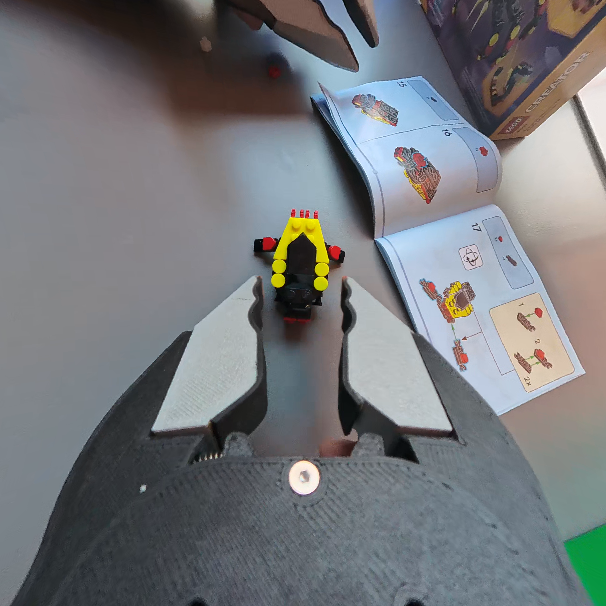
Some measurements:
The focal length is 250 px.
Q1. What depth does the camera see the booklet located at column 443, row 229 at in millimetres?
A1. 182 mm

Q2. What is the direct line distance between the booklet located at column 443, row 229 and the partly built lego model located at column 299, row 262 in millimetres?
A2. 115 mm

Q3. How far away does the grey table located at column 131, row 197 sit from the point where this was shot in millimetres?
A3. 165 mm

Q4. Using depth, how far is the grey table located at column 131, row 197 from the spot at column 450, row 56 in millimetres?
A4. 287 mm

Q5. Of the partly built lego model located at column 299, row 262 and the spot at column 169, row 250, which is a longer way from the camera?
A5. the spot at column 169, row 250

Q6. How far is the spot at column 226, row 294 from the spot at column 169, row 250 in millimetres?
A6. 46 mm

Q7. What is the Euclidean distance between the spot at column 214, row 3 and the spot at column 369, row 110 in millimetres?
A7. 161 mm

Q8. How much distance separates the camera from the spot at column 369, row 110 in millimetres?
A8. 191 mm

